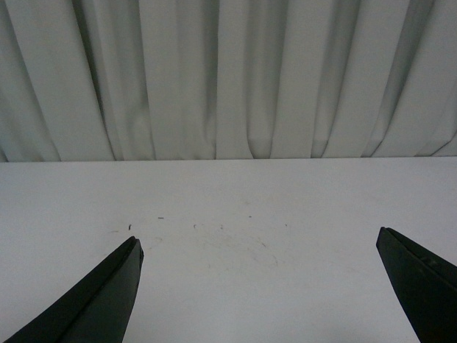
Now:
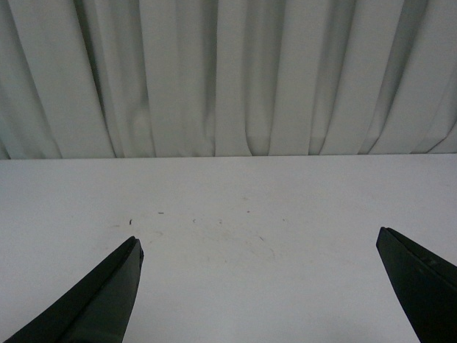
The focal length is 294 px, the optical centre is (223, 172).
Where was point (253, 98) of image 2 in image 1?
[255, 100]
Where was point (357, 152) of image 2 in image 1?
[360, 155]
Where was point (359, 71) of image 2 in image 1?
[363, 73]
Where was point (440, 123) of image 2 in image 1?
[445, 126]
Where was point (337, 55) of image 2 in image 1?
[340, 57]
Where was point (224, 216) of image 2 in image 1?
[225, 221]
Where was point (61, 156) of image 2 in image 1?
[60, 159]
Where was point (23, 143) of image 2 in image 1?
[21, 146]
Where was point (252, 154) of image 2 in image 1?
[253, 157]
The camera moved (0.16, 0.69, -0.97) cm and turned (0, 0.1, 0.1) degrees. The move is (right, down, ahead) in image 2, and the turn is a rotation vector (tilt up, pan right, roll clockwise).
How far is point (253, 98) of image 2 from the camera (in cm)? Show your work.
Same point in image 1: (255, 100)
Lens distortion: small
With the camera's turn undone = (255, 100) rotated by (0, -0.1, -0.1) degrees = (254, 100)
Parallax in y = 100 - 98 = 2 px, too small to triangulate
Estimated depth: about 58.5 cm
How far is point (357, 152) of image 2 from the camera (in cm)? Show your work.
Same point in image 1: (360, 155)
Lens distortion: small
With the camera's turn undone = (360, 155) rotated by (0, -0.1, -0.1) degrees = (359, 155)
Parallax in y = 155 - 152 = 3 px, too small to triangulate
Estimated depth: about 62.9 cm
